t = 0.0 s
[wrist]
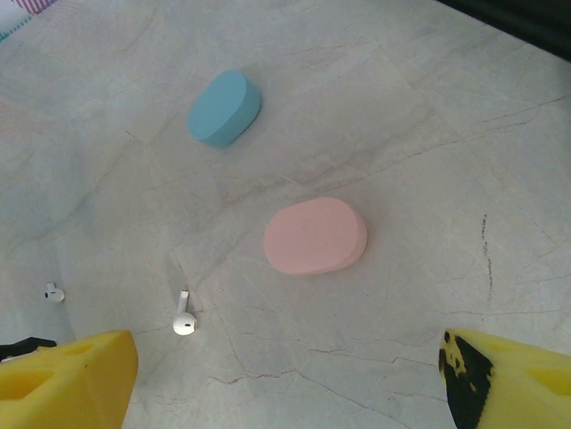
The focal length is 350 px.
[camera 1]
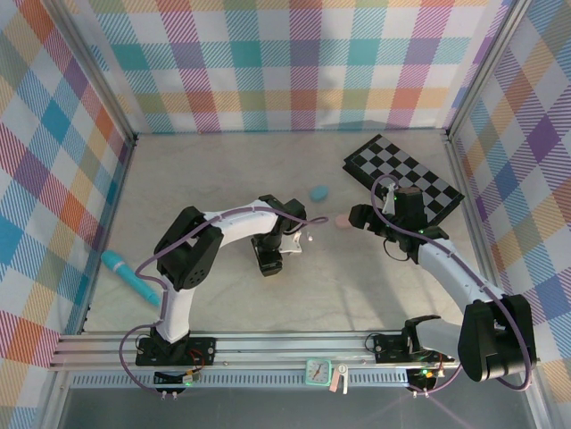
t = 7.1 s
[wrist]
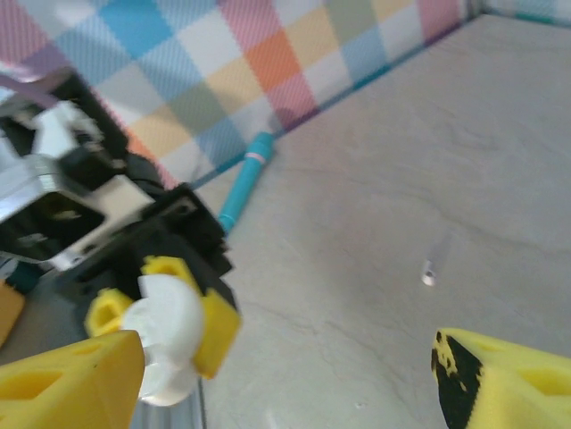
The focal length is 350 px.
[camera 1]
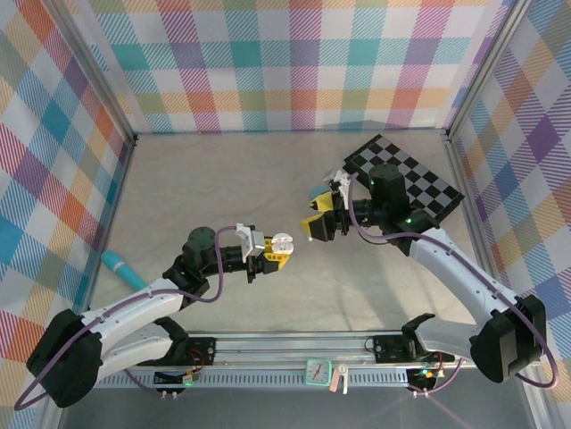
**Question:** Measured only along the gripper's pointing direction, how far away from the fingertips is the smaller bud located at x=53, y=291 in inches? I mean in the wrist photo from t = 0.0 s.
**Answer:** 8.0

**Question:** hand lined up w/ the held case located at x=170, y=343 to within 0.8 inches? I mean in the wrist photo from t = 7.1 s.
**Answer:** no

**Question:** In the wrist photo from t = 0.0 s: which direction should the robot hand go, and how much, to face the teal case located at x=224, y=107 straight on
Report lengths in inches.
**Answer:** 1.7 to the left, then 1.2 up

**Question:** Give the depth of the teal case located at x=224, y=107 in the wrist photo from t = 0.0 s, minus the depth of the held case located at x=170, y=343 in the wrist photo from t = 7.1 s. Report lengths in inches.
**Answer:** 4.7

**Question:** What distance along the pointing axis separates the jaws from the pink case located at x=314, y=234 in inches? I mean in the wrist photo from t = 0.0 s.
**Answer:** 4.1

